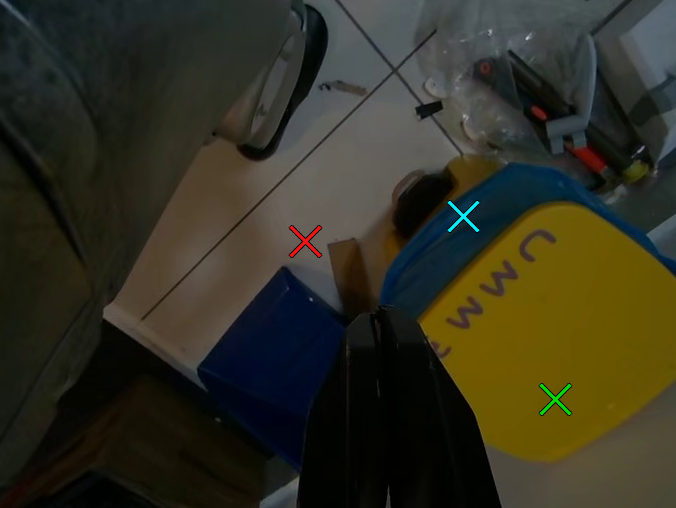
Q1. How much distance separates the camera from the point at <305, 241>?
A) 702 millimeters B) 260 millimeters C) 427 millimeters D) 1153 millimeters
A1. A)

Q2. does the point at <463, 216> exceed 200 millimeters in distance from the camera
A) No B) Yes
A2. B)

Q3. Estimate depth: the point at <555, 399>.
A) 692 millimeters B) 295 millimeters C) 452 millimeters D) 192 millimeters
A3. C)

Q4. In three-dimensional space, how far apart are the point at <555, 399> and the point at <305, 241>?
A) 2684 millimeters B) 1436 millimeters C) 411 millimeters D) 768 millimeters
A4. C)

